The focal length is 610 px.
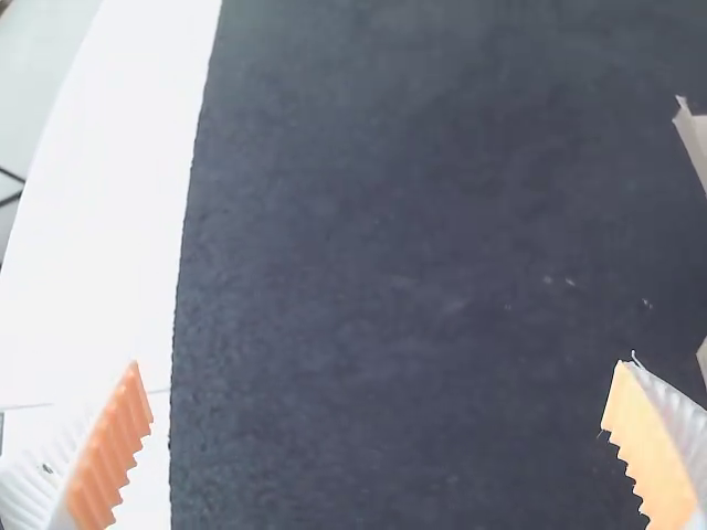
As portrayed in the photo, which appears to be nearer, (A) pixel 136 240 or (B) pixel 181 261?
(B) pixel 181 261

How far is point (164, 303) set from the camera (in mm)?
488

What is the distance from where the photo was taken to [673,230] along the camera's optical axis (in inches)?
16.86

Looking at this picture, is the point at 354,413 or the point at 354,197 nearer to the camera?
the point at 354,413

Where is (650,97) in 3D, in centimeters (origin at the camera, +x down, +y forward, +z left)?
(-17.1, 51.0, -25.8)

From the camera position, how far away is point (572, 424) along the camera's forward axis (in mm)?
367

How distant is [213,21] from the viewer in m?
0.729

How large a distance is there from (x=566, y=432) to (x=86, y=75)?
0.773 metres

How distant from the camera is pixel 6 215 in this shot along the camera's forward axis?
206.4 centimetres

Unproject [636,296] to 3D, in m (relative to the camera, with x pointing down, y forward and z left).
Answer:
(0.015, 0.405, -0.184)

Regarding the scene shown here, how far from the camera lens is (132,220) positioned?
0.552 meters

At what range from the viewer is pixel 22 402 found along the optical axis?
1.523 ft

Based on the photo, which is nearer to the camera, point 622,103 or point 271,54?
point 622,103

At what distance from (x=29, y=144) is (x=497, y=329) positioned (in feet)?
7.771

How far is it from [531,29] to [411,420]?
43.7 centimetres

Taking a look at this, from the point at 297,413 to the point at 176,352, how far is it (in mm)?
117

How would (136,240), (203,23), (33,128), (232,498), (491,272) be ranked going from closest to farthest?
(232,498)
(491,272)
(136,240)
(203,23)
(33,128)

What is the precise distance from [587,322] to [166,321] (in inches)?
12.97

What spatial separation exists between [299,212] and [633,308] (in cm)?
27.8

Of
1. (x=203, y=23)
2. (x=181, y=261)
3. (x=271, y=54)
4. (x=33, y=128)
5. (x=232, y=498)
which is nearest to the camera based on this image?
(x=232, y=498)

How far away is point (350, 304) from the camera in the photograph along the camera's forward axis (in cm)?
44.6

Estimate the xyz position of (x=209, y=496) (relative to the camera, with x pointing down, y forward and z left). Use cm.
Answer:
(15.2, 38.3, 11.9)

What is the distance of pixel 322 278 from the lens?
1.518 ft
